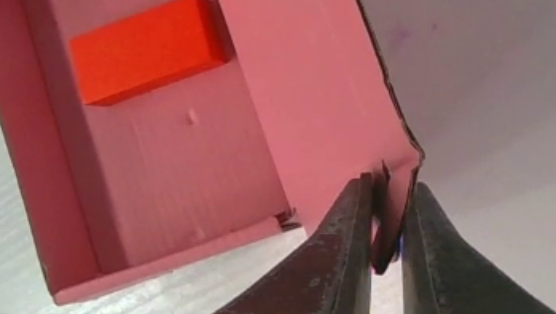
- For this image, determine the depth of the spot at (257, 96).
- about 0.221 metres
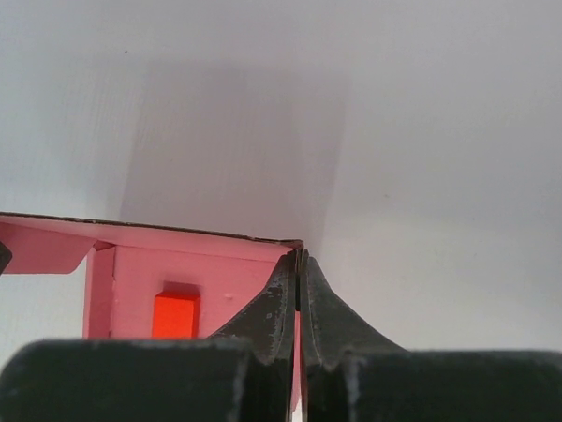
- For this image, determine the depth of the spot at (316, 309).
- about 0.092 metres
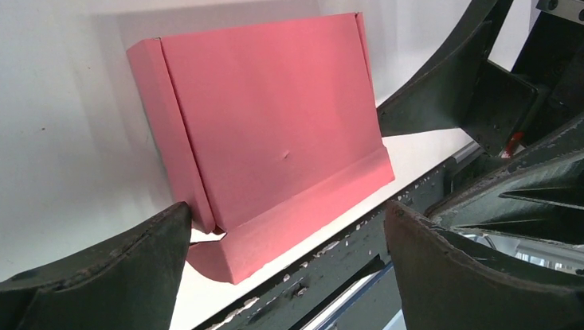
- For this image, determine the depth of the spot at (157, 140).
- about 0.146 metres
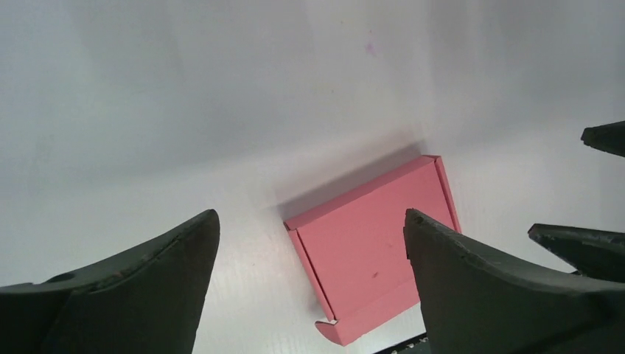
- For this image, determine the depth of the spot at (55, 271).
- about 0.204 metres
